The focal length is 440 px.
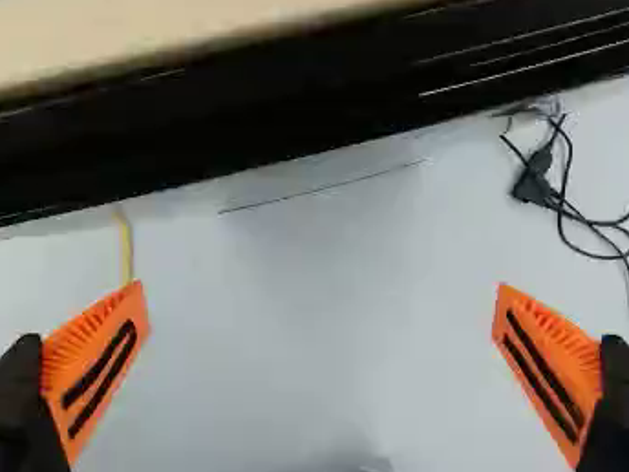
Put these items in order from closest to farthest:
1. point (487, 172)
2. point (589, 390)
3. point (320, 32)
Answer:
point (589, 390)
point (320, 32)
point (487, 172)

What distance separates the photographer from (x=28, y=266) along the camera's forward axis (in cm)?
89.4

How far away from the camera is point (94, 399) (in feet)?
0.474

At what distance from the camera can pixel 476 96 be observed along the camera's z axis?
164 mm

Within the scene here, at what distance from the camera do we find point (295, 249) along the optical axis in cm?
93.0

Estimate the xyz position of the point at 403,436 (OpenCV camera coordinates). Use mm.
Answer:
(195, 437, 998)

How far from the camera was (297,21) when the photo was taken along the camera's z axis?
0.141m

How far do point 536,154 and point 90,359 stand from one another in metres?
1.016

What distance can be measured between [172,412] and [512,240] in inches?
32.54

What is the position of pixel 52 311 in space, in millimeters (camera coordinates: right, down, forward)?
(-532, 152, 903)

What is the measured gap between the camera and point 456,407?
1.001 metres

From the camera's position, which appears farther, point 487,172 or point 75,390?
point 487,172

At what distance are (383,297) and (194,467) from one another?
54.1 centimetres

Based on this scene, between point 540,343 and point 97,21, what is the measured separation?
0.180 m

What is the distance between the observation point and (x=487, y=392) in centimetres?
100.4

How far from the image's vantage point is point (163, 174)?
164 millimetres

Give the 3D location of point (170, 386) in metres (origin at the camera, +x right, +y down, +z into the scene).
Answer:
(-0.297, 0.310, 0.936)

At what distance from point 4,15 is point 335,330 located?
887 millimetres

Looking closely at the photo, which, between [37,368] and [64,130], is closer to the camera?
[37,368]

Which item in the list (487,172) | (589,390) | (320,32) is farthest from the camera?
(487,172)

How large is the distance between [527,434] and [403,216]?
0.570 m

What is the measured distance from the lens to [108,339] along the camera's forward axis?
0.151m

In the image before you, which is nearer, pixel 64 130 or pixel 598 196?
pixel 64 130
